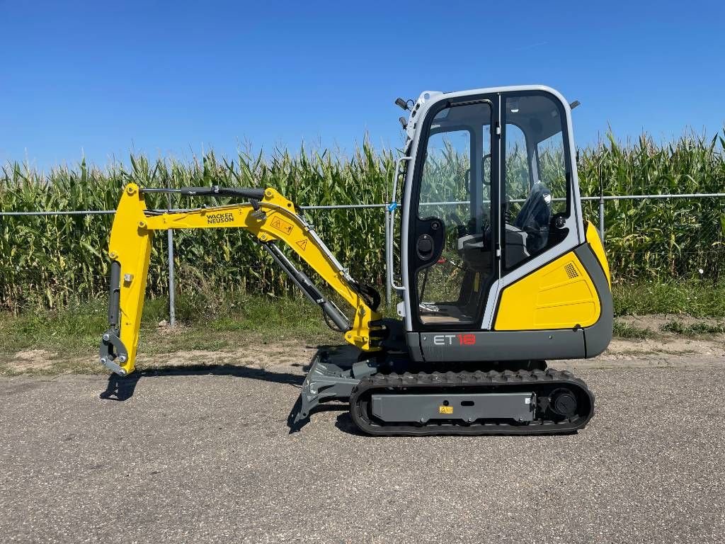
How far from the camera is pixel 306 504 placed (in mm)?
3633

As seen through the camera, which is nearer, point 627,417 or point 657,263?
point 627,417

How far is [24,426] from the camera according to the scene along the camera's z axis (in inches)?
201

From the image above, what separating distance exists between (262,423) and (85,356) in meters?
3.69

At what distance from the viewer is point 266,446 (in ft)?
14.9

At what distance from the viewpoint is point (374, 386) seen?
4.61 m

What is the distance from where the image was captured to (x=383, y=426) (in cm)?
474

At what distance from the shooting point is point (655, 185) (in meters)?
10.2

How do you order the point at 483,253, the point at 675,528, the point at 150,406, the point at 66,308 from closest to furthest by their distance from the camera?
the point at 675,528
the point at 483,253
the point at 150,406
the point at 66,308

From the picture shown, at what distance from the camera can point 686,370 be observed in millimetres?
6395

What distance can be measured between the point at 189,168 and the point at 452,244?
7.29 m

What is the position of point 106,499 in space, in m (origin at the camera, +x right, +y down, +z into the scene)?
(-1.68, 1.49, 3.76)

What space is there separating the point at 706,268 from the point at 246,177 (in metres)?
8.29

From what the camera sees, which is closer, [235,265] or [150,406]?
[150,406]

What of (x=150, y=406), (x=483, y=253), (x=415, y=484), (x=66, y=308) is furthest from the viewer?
(x=66, y=308)

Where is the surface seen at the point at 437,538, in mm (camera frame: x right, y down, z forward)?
(427, 1509, 3242)

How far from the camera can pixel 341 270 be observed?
5.21 meters

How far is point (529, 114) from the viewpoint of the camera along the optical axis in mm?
4621

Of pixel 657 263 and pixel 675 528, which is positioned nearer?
pixel 675 528

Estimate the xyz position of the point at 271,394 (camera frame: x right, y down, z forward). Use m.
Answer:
(-0.93, 1.25, 5.84)

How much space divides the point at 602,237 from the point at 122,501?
24.2 feet

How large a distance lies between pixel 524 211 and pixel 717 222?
7036 mm

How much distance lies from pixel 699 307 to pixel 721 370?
2.65 metres
